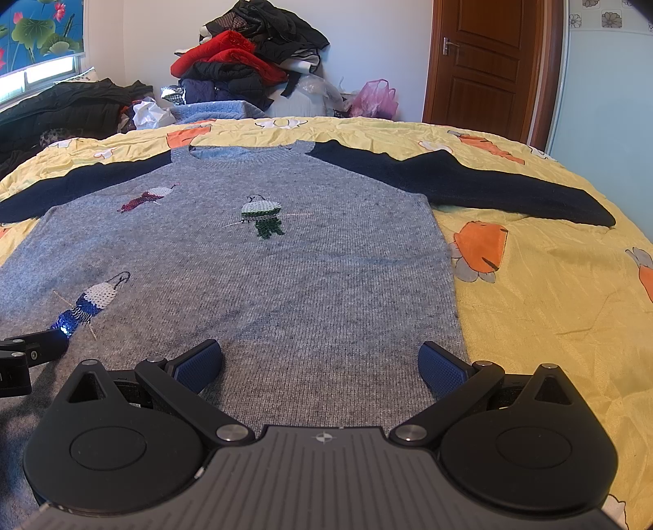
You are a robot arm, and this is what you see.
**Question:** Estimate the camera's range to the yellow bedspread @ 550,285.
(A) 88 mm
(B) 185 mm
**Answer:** (B) 185 mm

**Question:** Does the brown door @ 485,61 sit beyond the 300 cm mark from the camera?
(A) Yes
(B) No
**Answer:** (B) No

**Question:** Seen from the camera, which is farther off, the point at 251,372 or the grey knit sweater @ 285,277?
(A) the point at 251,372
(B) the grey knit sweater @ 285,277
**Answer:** (B) the grey knit sweater @ 285,277

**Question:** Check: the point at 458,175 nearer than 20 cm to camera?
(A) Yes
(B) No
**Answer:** (B) No

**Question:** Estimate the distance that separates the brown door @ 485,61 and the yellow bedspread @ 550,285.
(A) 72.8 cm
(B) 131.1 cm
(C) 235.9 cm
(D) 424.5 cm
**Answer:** (C) 235.9 cm

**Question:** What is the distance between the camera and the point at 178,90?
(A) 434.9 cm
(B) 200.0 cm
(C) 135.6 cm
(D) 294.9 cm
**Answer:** (C) 135.6 cm

